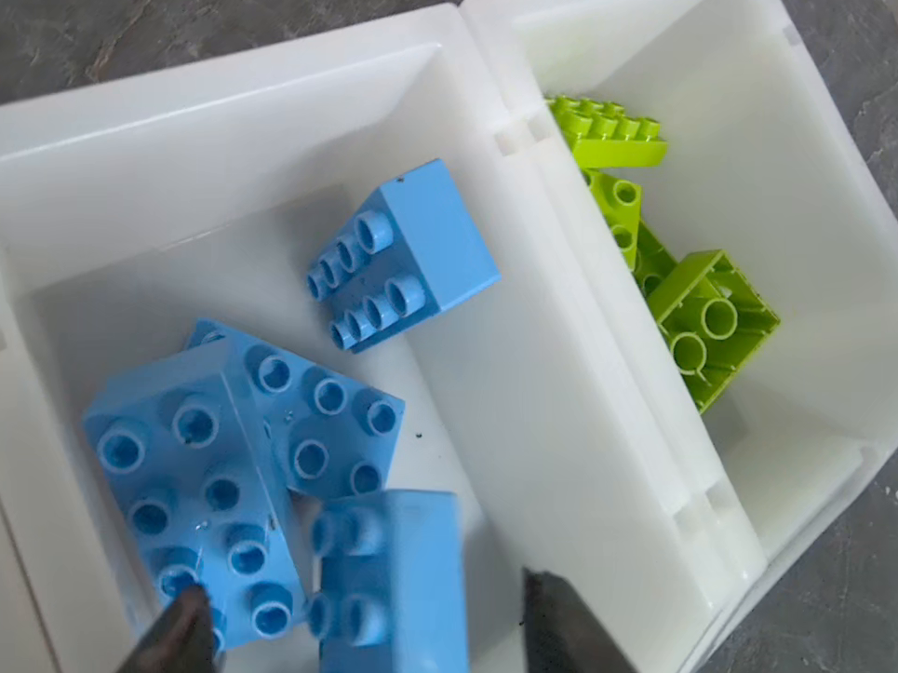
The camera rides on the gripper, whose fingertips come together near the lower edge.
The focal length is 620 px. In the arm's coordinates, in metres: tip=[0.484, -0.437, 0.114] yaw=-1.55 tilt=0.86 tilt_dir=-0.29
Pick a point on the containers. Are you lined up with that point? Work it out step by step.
Containers: pixel (158, 90)
Where the gripper would land, going straight down: (286, 588)
Error right in the image ~ -0.039 m
Error up in the image ~ 0.086 m
Image right, in the arm's axes = (cos(yaw), sin(yaw)) = (cos(-1.55), sin(-1.55)) = (0.021, -1.000)
Image up, in the arm's axes = (-sin(yaw), cos(yaw)) = (1.000, 0.021)
Move = error right * image right + error up * image up = -0.039 * (0.021, -1.000) + 0.086 * (1.000, 0.021) = (0.085, 0.041) m
Goal = tip + move = (0.484, -0.437) + (0.085, 0.041) = (0.569, -0.396) m
Length of the move = sqrt(0.085**2 + 0.041**2) = 0.094 m
Lined up (within 0.02 m)? 0.094 >= 0.02, so no
